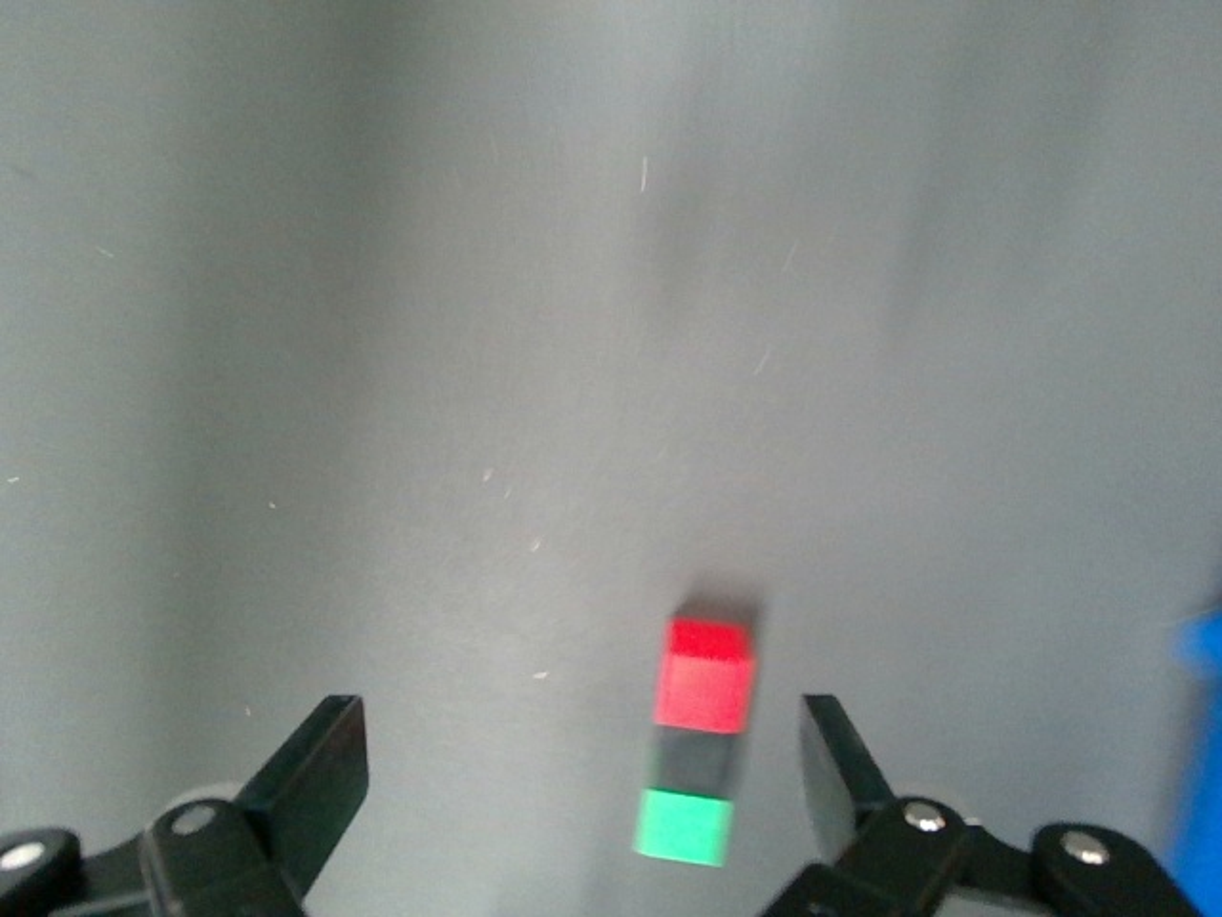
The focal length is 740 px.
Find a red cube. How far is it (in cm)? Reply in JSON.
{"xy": [707, 660], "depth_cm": 32.6}
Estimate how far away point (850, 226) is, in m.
0.310
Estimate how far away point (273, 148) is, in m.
0.318
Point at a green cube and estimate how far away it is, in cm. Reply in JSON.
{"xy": [680, 826], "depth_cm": 35.3}
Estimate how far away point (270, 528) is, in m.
0.354
